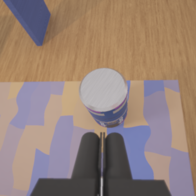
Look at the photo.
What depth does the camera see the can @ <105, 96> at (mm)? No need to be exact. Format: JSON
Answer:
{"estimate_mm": 222}
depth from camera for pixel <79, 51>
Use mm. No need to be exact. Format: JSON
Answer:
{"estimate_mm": 1362}
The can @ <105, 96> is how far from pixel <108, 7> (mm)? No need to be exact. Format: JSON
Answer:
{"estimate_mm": 1586}
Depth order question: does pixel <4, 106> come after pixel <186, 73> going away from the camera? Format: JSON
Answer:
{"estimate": false}
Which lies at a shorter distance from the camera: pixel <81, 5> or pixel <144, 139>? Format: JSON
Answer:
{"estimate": "pixel <144, 139>"}
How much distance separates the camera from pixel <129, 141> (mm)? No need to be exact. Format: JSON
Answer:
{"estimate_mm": 296}
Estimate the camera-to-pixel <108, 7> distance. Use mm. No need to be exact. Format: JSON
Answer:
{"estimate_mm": 1529}
